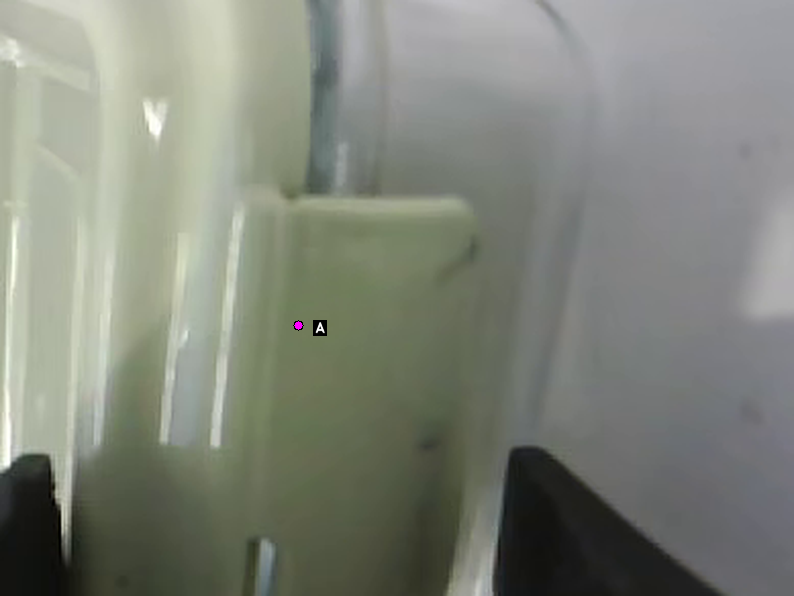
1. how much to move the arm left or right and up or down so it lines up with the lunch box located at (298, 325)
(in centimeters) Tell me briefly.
Needs 0.2 cm right and 3.7 cm up to point at the lunch box located at (298, 325).
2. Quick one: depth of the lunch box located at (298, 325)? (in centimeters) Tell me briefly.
Maybe 8.4 cm.
